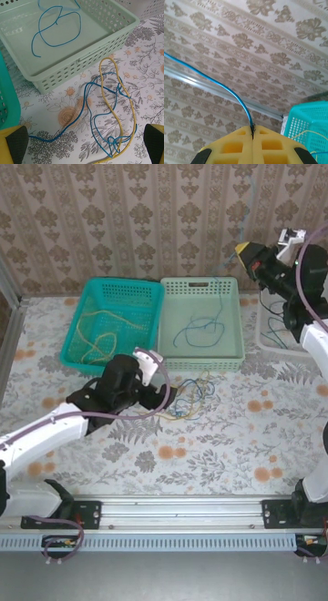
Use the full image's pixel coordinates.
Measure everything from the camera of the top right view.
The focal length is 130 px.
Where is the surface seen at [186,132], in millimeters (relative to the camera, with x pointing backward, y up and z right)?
(-743, -277, -331)

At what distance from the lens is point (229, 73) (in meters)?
0.64

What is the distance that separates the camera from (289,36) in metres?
0.35

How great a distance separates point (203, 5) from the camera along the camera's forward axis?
0.35 m

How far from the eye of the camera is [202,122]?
2.575 feet

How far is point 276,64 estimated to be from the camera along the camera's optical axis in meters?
0.47

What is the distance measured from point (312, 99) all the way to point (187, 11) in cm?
59.9

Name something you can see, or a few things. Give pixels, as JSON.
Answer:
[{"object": "blue strand", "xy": [226, 88]}]

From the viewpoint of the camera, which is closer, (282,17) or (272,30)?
(282,17)

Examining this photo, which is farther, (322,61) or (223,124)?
(223,124)

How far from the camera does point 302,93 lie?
1.946 feet

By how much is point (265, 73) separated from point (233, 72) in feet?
0.51

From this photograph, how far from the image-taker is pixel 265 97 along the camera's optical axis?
0.77 metres

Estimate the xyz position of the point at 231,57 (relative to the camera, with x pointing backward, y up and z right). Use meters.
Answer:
(-0.522, 0.095, -0.055)

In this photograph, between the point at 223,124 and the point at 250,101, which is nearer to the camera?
the point at 223,124

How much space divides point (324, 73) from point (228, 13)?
0.35 m

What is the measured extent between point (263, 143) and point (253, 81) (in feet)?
1.87

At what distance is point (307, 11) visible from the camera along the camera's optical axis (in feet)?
0.92
